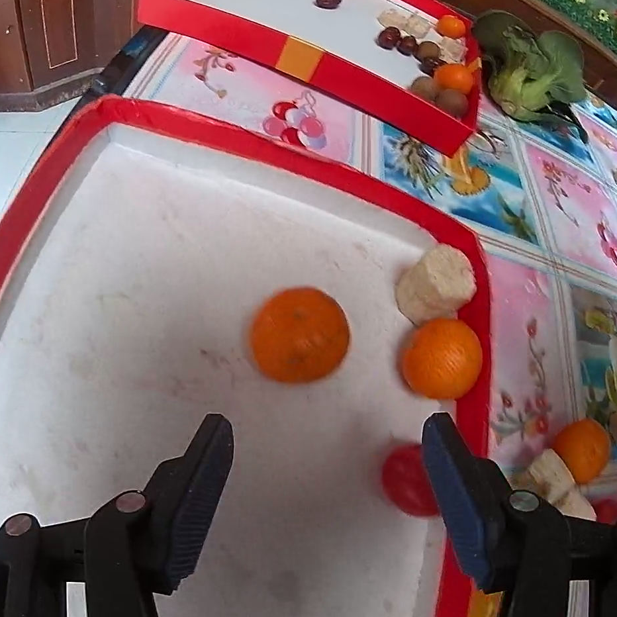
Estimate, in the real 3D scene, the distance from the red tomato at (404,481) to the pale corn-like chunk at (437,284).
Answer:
8.2 cm
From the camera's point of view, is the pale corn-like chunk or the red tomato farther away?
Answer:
The pale corn-like chunk
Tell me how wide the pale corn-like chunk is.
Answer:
4.0 cm
